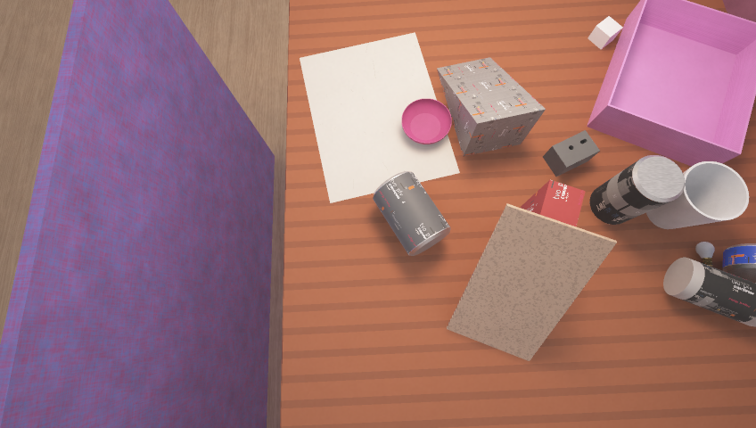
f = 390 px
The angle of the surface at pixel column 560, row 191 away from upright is 90°.
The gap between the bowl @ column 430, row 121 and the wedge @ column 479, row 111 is 7 mm.
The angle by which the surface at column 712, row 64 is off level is 0°.
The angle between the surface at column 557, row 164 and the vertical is 0°.
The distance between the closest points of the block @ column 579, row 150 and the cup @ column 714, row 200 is 103 mm.
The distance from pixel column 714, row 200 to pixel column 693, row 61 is 288 mm.
